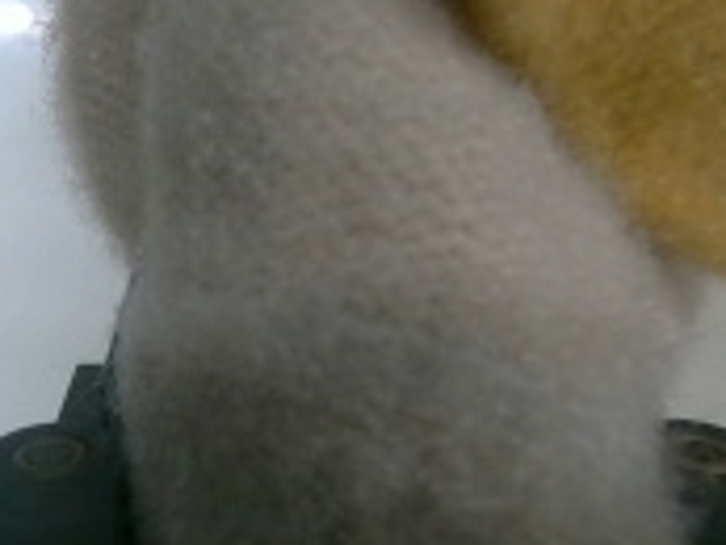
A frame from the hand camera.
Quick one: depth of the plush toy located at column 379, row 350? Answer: 6.2 centimeters
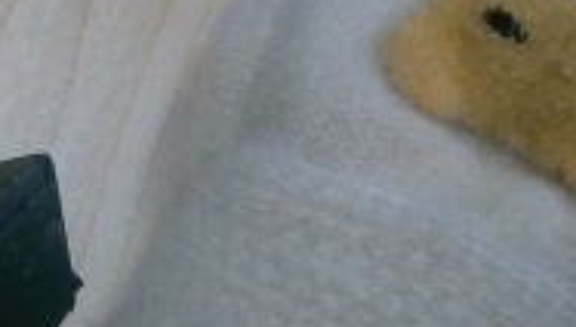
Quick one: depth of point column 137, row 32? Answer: 13.9 centimeters
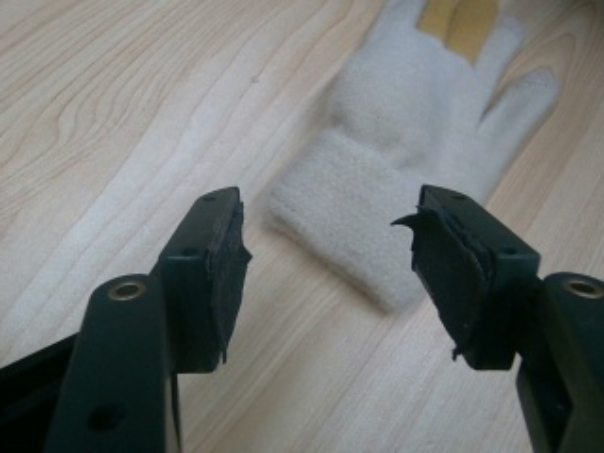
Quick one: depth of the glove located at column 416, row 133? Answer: 18.0 centimeters
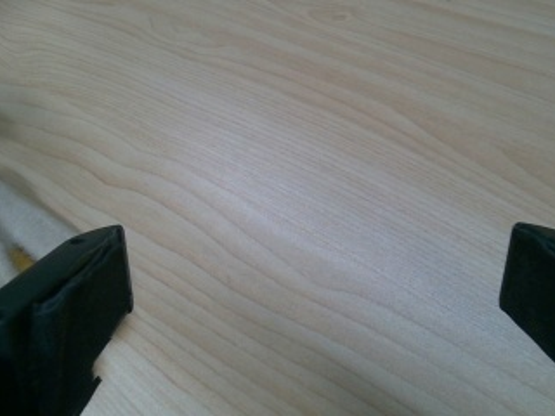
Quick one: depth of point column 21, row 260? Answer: 17.1 centimeters
